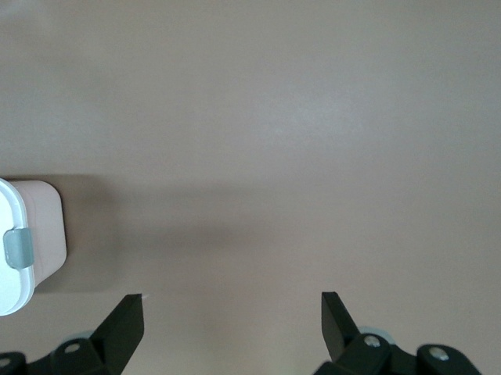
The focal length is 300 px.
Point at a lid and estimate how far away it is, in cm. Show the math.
Location: (16, 244)
Endpoints: (17, 191), (17, 310)
Apparent size = 310 - 191 = 119 px
Real size ~ 20.1 cm
Depth = focal length * real size / apparent size = 300 * 20.1 / 119 = 50.7 cm
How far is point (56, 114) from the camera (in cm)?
60.1
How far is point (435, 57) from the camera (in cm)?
55.7
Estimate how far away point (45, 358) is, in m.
0.105
